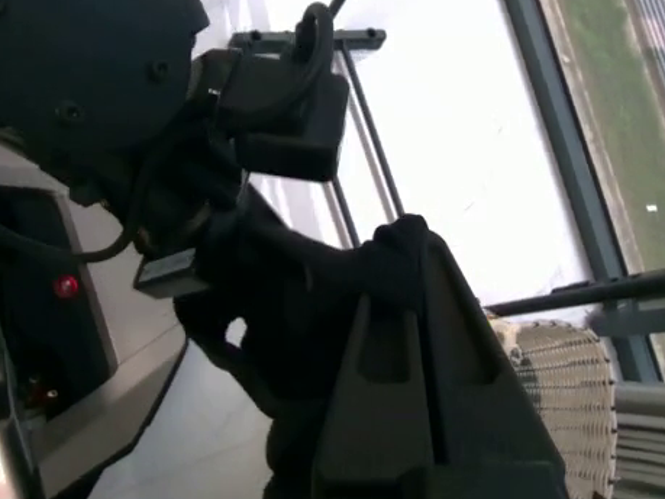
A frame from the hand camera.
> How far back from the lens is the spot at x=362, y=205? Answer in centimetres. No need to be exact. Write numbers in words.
One hundred twelve centimetres
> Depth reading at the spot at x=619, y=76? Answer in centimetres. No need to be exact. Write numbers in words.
One hundred twenty-one centimetres
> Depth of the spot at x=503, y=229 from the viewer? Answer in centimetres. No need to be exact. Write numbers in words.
One hundred twenty-seven centimetres
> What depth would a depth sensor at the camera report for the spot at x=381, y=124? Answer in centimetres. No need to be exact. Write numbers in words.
One hundred nineteen centimetres
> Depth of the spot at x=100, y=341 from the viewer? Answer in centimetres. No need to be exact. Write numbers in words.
Sixty-four centimetres
